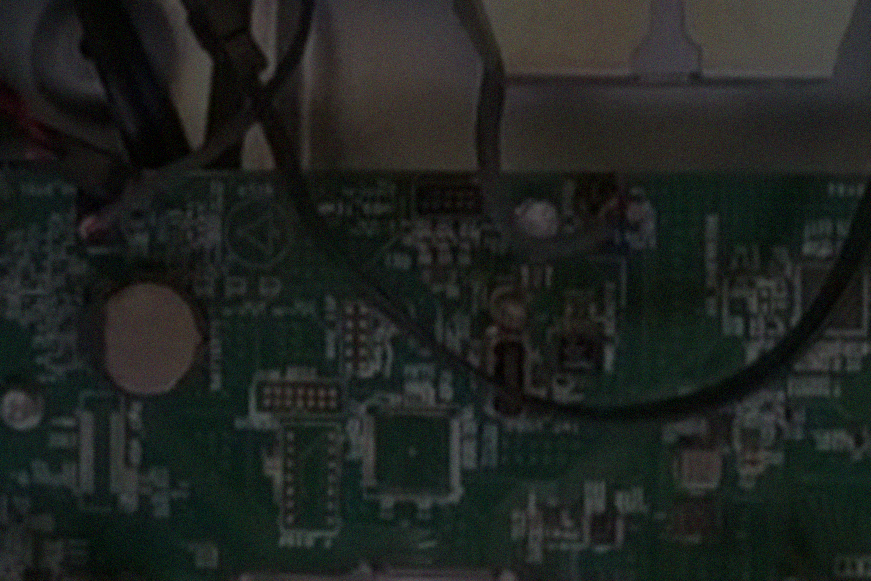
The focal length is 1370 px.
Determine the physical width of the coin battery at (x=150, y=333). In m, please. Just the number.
0.018
